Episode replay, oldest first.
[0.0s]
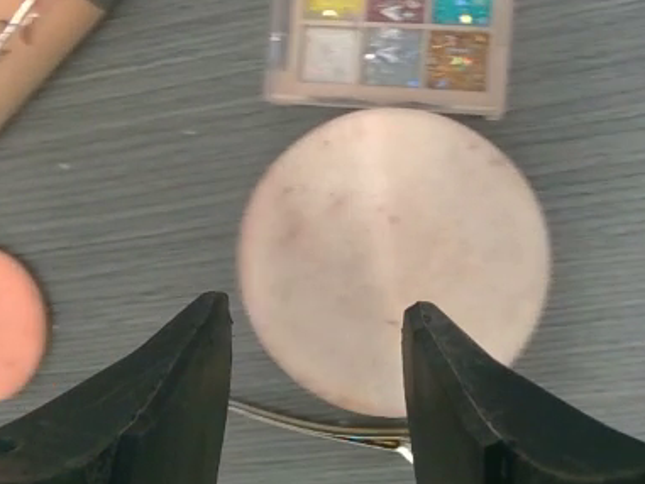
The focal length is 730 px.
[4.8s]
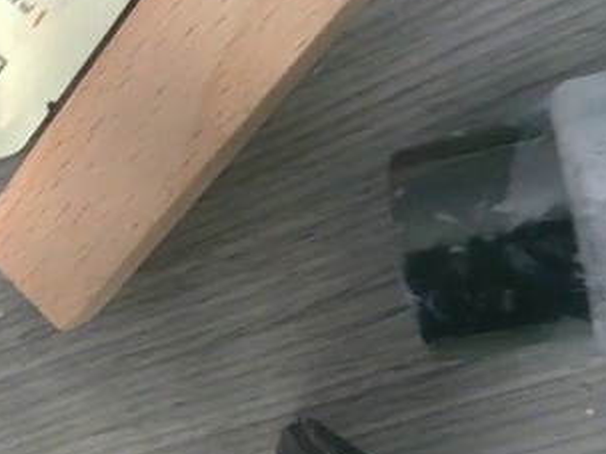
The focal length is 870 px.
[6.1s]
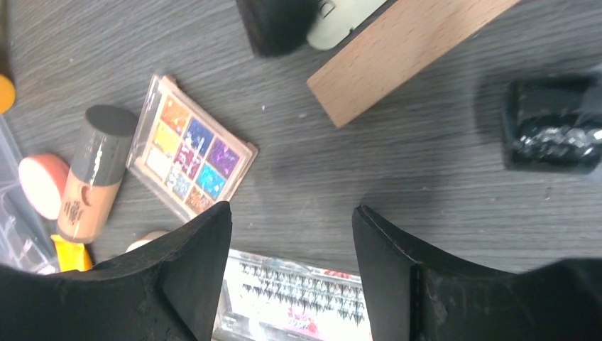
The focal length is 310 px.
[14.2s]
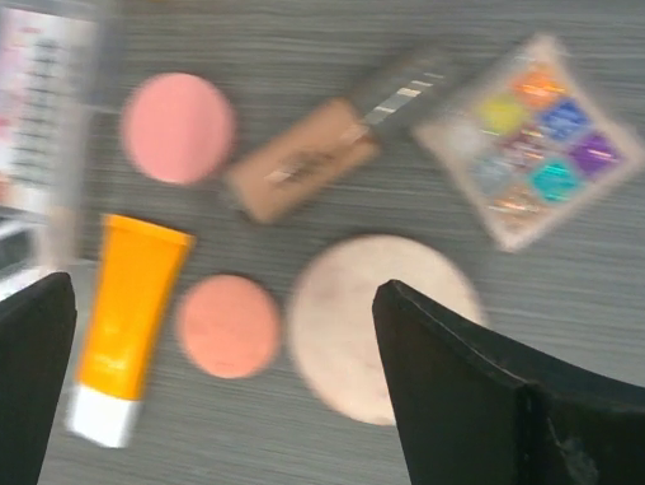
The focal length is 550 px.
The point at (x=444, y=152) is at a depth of 0.27 metres.
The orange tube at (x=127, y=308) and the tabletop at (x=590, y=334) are 0.22 metres apart.
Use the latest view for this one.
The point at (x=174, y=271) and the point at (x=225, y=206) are 0.04 metres apart.
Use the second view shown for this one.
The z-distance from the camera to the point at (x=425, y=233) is 0.11 metres.
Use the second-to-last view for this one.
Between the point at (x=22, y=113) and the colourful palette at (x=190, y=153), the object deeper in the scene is the point at (x=22, y=113).
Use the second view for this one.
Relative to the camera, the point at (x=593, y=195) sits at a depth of 0.11 metres.
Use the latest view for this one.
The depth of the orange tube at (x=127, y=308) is 0.27 metres.
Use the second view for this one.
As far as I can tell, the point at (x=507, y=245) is 0.11 metres from the camera.
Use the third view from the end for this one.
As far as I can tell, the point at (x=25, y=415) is 0.16 metres from the camera.
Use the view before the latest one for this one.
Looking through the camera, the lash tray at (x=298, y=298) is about 0.19 metres away.
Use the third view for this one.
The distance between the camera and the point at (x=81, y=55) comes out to 0.20 metres.
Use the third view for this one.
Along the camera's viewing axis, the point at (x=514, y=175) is 0.12 metres out.
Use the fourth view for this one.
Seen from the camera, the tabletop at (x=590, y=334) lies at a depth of 0.27 metres.
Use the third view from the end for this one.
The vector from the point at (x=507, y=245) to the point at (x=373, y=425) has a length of 0.05 metres.
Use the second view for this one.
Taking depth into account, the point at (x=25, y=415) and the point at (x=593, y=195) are 0.11 metres apart.
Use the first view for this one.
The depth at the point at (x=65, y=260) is 0.24 metres.
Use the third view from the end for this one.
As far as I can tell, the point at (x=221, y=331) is 0.15 metres from the camera.
